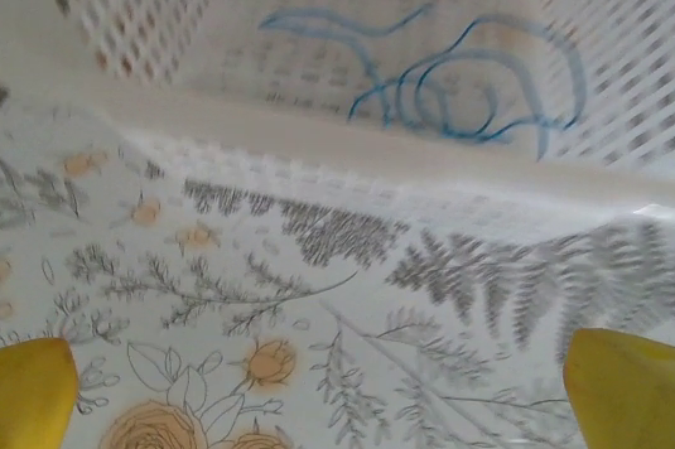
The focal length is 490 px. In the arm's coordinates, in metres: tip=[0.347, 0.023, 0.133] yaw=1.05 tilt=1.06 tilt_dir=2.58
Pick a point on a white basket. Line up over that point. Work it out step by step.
White basket: pixel (280, 129)
Going straight down, the gripper lands at: (298, 440)
Error right in the image ≈ -0.010 m
Error up in the image ≈ 0.065 m
Image right, in the arm's axes = (cos(yaw), sin(yaw)) = (cos(1.05), sin(1.05)) = (0.498, 0.867)
Image up, in the arm's axes = (-sin(yaw), cos(yaw)) = (-0.867, 0.498)
Move = error right · image right + error up · image up = -0.010 · (0.498, 0.867) + 0.065 · (-0.867, 0.498) = (-0.061, 0.024) m
New position = tip + move = (0.347, 0.023) + (-0.061, 0.024) = (0.286, 0.047) m
Distance to move = √((-0.061)² + 0.024²) = 0.066 m
Already lined up (within 0.02 m)? 0.066 ≥ 0.02, so no
